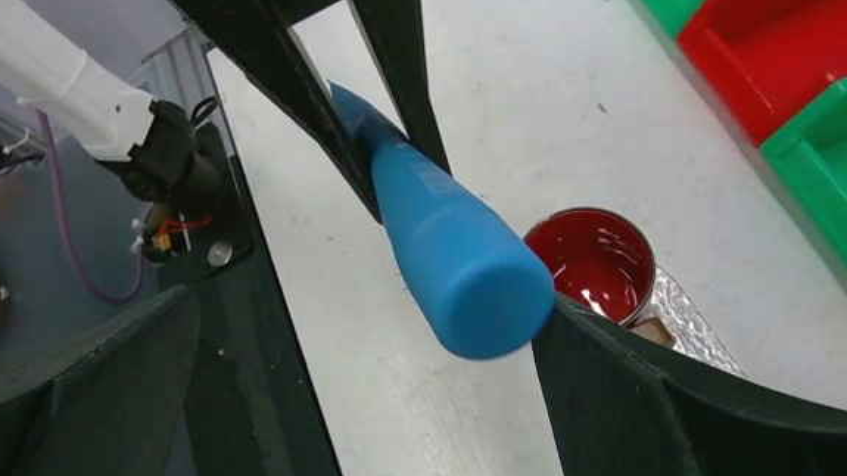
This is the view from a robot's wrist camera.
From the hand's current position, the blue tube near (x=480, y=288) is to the right.
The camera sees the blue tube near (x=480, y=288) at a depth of 12 cm.
